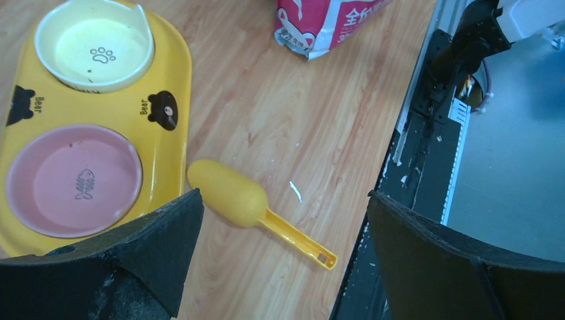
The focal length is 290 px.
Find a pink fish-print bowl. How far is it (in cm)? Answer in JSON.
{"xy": [73, 180], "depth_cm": 33.7}
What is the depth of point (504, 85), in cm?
57.9
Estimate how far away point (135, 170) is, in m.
0.330
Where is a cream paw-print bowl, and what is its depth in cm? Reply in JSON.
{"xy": [93, 47], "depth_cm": 37.4}
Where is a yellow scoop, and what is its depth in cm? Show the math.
Position in the image: (230, 193)
Edge pixels: (188, 169), (337, 257)
Size in pixels = sqrt((337 - 188)^2 + (257 - 169)^2) = 173 px
Physical size ≈ 22.9 cm
Depth = focal length * physical size / size in pixels = 290 * 22.9 / 173 = 38.4 cm
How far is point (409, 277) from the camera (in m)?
0.099
